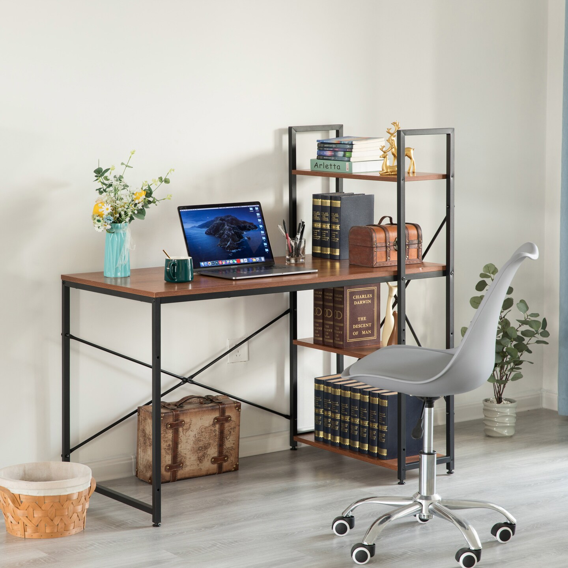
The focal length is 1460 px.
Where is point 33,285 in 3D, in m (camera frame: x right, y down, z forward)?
(-0.89, 0.01, 5.19)

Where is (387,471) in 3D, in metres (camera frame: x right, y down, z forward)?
(0.41, 0.74, 5.75)

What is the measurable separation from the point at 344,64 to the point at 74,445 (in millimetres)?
2004

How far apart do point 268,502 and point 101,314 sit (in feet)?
3.15

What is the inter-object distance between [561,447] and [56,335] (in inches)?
90.8

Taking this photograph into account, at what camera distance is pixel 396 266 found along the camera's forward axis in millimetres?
5562

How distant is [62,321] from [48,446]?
48 cm

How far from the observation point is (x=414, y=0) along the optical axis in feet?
21.2

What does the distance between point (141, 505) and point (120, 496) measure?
221 millimetres

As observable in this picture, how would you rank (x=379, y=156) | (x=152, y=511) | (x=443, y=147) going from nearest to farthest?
(x=152, y=511)
(x=379, y=156)
(x=443, y=147)

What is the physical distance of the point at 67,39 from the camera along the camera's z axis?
5.13 meters

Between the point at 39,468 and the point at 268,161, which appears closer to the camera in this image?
the point at 39,468

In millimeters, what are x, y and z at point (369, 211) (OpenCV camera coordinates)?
(346, -295, 5959)

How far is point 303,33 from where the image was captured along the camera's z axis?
236 inches

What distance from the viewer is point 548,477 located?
18.3ft

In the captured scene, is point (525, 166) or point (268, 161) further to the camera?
point (525, 166)

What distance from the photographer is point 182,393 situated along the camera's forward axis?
5.84 metres

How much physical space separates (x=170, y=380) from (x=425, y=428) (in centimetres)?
160

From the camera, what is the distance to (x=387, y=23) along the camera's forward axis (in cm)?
636

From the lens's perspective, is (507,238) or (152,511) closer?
(152,511)

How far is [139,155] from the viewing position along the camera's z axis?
215 inches

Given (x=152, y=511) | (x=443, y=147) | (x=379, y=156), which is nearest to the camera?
(x=152, y=511)

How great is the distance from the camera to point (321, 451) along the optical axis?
6.22 meters
